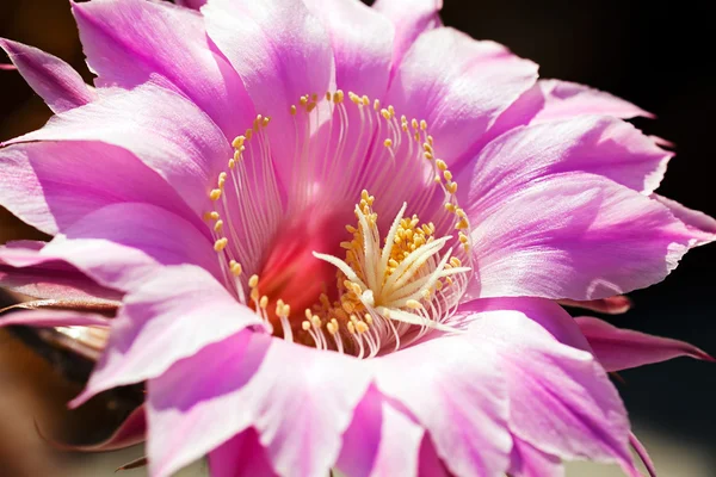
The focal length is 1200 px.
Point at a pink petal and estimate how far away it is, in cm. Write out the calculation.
Pixel: (149, 135)
Opposite edges: (56, 116), (226, 159)
Apparent size = sqrt((226 - 56)**2 + (159 - 116)**2) = 175 px
Actual size ~ 2.2 cm
Depth = focal length * actual size / apparent size = 1200 * 2.2 / 175 = 15.1 cm
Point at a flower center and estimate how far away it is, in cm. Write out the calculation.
Pixel: (310, 243)
Opposite edges: (239, 136), (449, 329)
Apparent size = sqrt((449 - 239)**2 + (329 - 136)**2) = 285 px
Actual size ~ 4.1 cm
Depth = focal length * actual size / apparent size = 1200 * 4.1 / 285 = 17.3 cm
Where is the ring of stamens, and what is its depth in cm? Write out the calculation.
Pixel: (371, 261)
Opposite edges: (238, 137), (450, 328)
Apparent size = sqrt((450 - 238)**2 + (328 - 137)**2) = 285 px
Actual size ~ 4.1 cm
Depth = focal length * actual size / apparent size = 1200 * 4.1 / 285 = 17.3 cm
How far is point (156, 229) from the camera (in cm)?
14.2
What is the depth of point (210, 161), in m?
0.15
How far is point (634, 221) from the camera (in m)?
0.16
